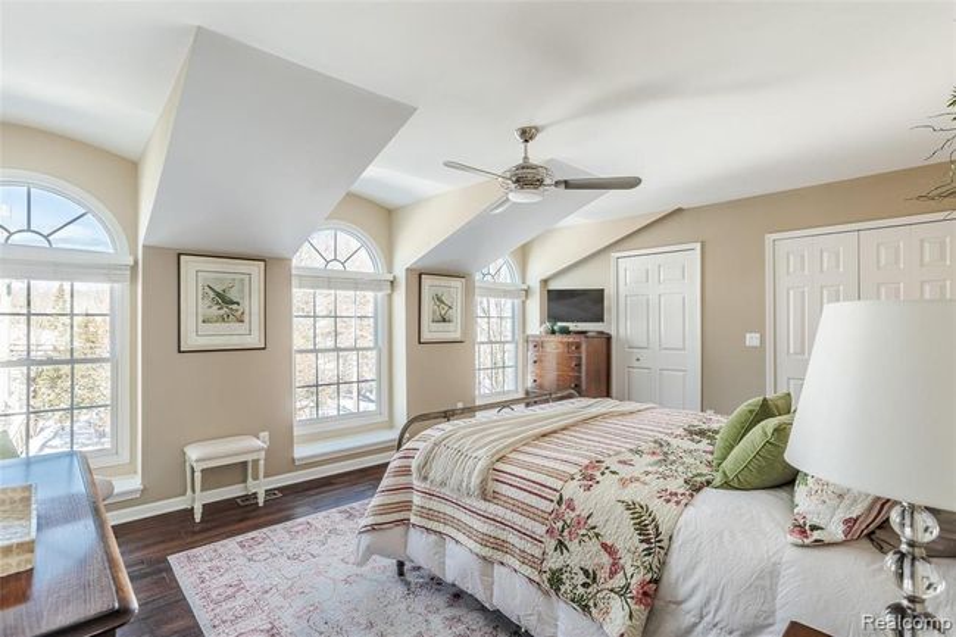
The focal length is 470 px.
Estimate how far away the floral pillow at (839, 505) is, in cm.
135.4
